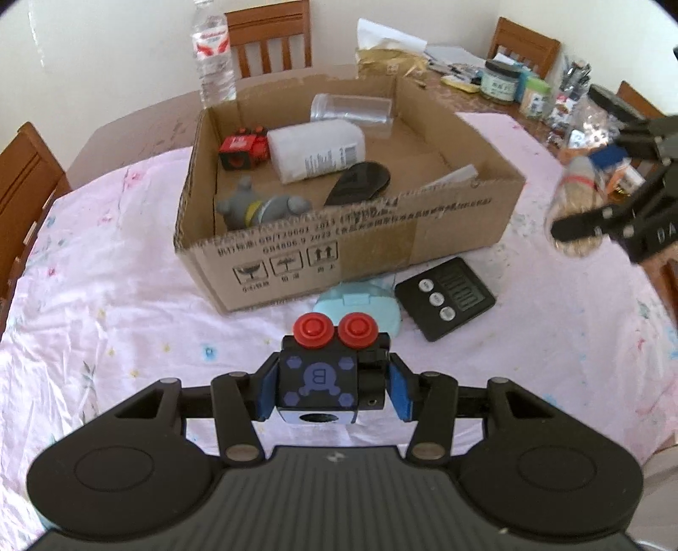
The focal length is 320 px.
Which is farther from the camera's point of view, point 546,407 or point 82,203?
point 82,203

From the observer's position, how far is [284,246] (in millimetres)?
188

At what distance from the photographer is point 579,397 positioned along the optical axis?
17.8cm

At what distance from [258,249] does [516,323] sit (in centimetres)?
19.9

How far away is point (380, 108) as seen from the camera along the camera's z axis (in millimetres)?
307

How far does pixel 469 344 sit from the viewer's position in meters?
0.211

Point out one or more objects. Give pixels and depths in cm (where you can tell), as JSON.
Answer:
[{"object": "light blue case", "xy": [360, 309]}, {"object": "clear cup", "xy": [351, 110]}, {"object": "black timer", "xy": [445, 296], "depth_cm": 22.5}, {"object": "white bottle", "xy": [315, 148], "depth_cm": 26.5}, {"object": "red toy block", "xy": [241, 151], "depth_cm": 29.3}, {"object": "cardboard box", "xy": [360, 241], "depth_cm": 20.4}]

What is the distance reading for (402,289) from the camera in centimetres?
23.0

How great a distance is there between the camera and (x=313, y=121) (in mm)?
318

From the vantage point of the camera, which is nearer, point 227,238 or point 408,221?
point 227,238

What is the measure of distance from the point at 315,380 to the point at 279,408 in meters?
0.019

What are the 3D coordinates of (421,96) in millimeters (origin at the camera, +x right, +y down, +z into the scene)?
(100, -218, 307)

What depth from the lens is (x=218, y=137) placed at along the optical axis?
33.9 cm

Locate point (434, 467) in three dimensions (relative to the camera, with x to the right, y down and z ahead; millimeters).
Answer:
(20, 38, 55)

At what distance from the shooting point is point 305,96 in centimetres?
33.3

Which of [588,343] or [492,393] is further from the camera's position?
[588,343]

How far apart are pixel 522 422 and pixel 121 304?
0.947 ft

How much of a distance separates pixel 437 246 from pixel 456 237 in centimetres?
1.7
